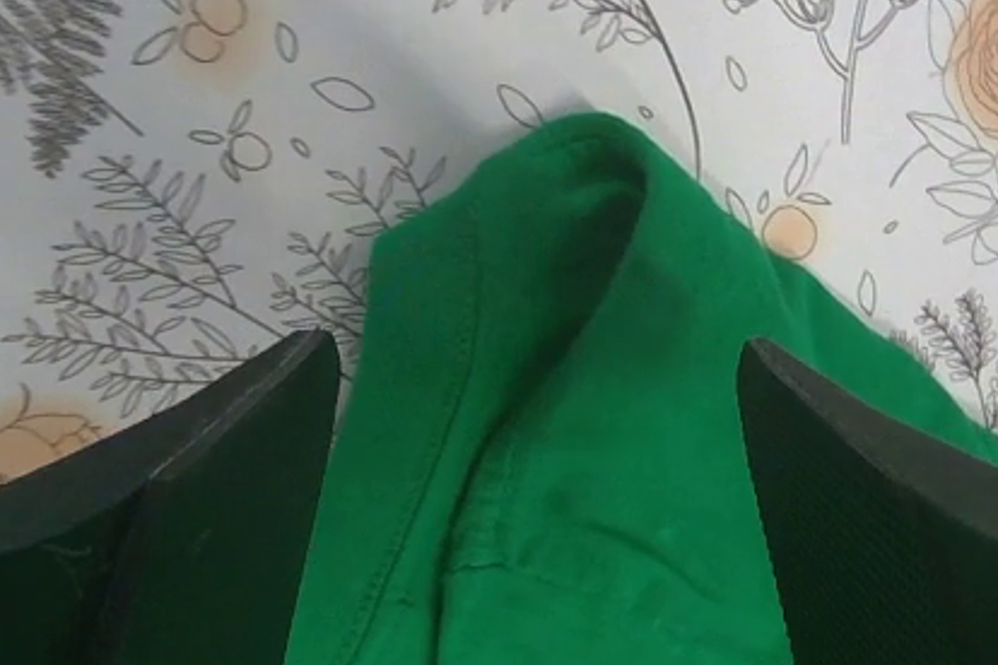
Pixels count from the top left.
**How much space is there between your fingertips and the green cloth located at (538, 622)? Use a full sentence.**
The separation between the fingertips and the green cloth located at (538, 622) measures 7 cm.

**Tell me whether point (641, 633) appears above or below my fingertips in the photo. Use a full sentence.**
Point (641, 633) appears below the fingertips in the photo.

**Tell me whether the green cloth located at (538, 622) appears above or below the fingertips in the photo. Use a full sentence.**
The green cloth located at (538, 622) appears below the fingertips in the photo.

